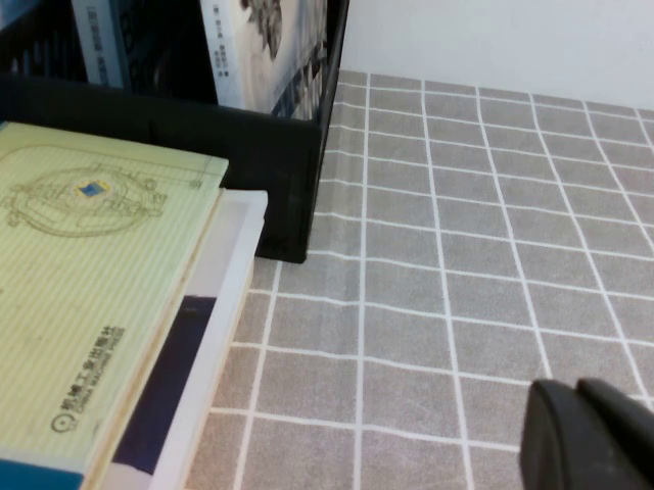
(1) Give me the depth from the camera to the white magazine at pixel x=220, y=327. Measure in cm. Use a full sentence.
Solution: The range from the camera to the white magazine at pixel x=220, y=327 is 26.4 centimeters.
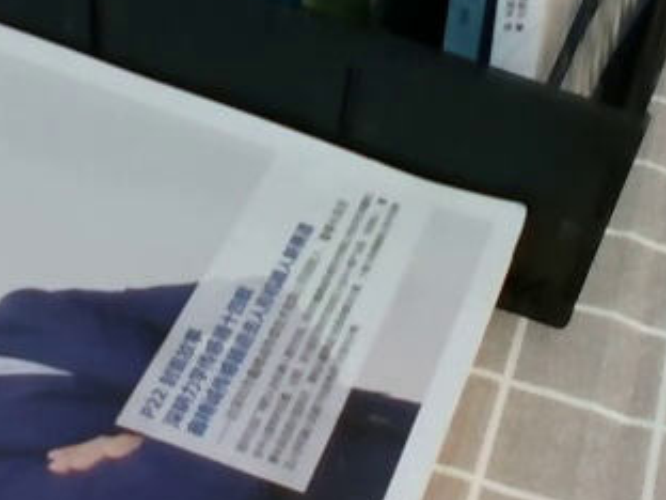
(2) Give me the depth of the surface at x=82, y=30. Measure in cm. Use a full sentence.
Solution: The range from the camera to the surface at x=82, y=30 is 40.5 centimeters.
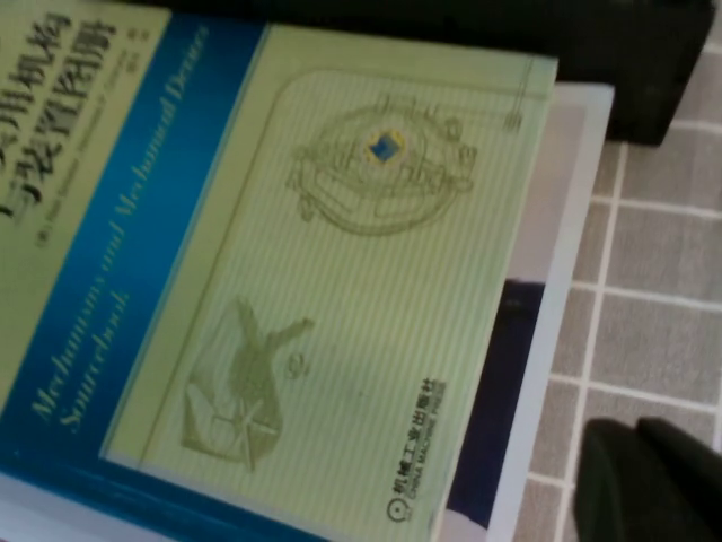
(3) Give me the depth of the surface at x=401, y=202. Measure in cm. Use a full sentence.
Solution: The range from the camera to the surface at x=401, y=202 is 24.0 centimeters.
